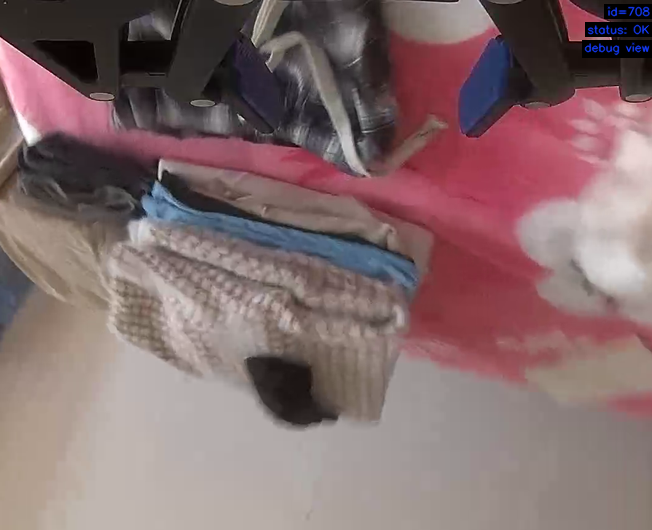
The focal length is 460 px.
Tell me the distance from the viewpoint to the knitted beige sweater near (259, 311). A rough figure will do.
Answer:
Roughly 38 centimetres
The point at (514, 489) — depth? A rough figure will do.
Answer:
Roughly 125 centimetres
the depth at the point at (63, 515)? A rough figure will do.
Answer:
Roughly 105 centimetres
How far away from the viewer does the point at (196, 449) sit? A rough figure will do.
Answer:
Roughly 123 centimetres
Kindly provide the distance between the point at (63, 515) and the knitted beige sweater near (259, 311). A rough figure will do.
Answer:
Roughly 122 centimetres
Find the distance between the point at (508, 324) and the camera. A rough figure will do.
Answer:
Roughly 54 centimetres
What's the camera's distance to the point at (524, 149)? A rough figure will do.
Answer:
Roughly 33 centimetres
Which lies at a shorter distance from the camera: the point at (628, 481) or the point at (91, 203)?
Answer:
The point at (91, 203)
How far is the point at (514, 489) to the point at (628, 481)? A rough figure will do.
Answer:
Roughly 49 centimetres
